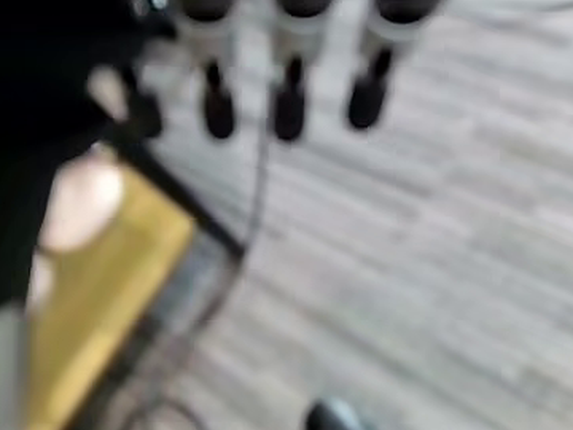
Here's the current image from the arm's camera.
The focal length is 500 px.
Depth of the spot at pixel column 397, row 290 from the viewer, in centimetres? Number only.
66.3
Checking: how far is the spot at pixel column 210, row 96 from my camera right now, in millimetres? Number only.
158
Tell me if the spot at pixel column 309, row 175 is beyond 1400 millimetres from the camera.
No
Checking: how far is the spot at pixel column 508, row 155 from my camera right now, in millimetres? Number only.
703
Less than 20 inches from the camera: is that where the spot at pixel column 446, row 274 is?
No
